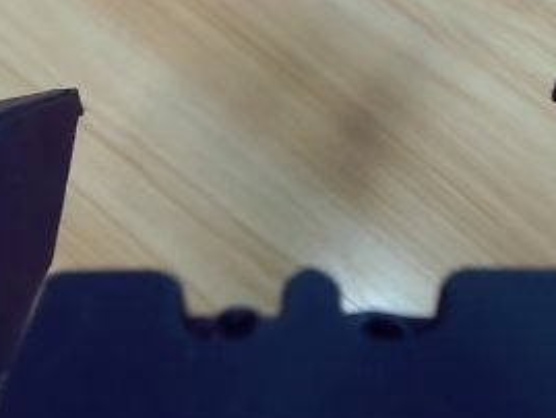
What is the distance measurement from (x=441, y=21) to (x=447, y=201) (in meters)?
0.09

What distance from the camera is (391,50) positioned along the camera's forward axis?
0.31 metres

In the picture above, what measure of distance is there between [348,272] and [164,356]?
25.0 cm

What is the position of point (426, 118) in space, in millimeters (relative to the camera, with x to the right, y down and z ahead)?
(76, -46, 307)

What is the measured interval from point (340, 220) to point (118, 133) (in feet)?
0.39

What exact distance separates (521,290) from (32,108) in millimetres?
84

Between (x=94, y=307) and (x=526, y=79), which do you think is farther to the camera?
(x=526, y=79)

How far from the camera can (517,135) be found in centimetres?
30.6

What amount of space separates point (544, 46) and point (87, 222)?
249mm

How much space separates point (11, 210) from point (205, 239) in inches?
8.18

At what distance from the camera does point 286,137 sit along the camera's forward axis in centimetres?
30.8

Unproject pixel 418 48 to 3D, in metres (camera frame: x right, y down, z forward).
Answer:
(0.073, -0.083, 0.309)

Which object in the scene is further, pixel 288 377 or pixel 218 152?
pixel 218 152

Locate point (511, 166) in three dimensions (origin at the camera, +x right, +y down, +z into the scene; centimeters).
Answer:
(11.8, -2.1, 30.5)

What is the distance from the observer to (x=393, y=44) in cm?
30.9

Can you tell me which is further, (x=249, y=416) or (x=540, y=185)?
(x=540, y=185)

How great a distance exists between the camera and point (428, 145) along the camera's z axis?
0.31 meters

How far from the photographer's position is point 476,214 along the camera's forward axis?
0.30m

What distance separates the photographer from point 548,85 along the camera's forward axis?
0.31 m

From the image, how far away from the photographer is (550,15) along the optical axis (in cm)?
30.8

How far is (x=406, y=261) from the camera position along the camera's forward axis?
30.4 centimetres
